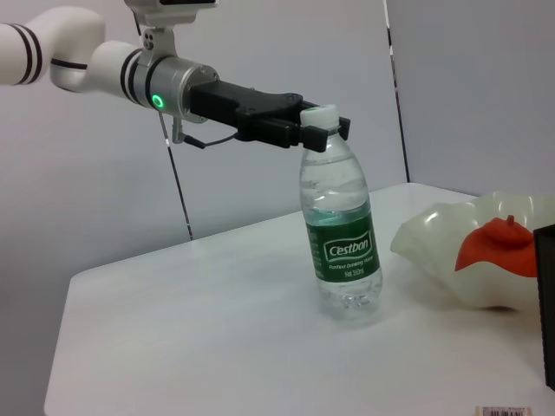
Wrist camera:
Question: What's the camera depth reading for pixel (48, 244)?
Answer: 82.0 cm

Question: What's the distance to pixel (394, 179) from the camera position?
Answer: 96.3 cm

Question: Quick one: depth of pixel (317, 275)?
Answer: 48.5 cm

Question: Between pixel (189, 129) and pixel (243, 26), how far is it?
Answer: 18.3 cm

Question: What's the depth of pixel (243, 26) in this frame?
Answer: 83.0 cm

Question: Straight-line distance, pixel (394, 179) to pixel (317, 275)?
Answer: 52.1 cm

